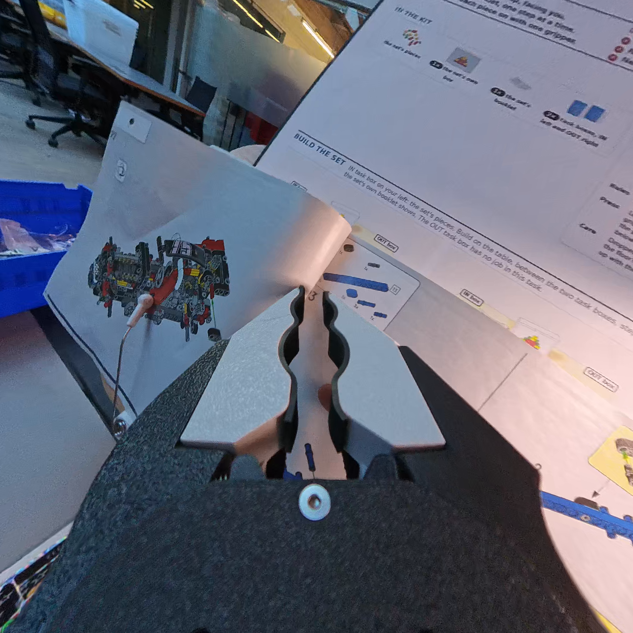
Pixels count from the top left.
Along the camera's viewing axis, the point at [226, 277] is 16.4 centimetres out.
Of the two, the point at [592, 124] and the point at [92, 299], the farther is the point at [92, 299].
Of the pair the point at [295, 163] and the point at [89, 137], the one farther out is the point at [89, 137].
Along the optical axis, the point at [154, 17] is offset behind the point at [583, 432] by 480.9 centimetres.
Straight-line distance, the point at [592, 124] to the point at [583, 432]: 17.2 centimetres.
